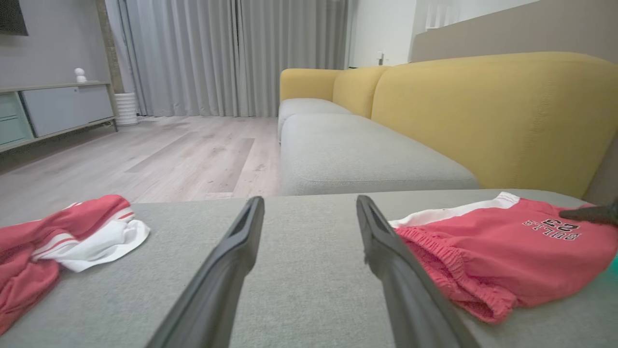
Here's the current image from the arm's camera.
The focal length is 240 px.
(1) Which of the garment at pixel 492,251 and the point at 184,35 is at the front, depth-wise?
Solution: I'd say the garment at pixel 492,251.
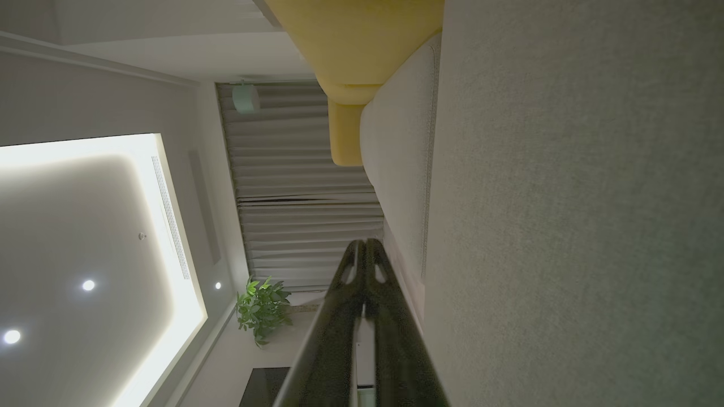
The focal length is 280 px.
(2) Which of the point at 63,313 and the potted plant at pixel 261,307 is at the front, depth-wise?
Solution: I'd say the point at 63,313.
